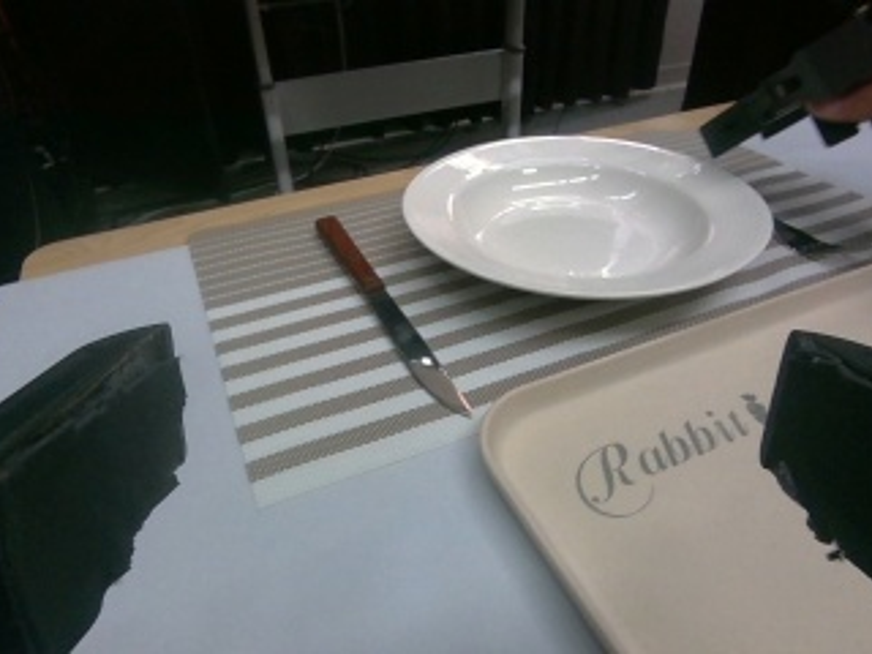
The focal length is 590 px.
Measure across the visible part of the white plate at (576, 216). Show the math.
Physical size ~ 20.4 cm
Edges: (407, 218), (769, 218)
Size in pixels = 769 - 407 = 362 px
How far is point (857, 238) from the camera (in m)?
0.376
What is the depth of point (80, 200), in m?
1.699
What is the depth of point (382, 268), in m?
0.370
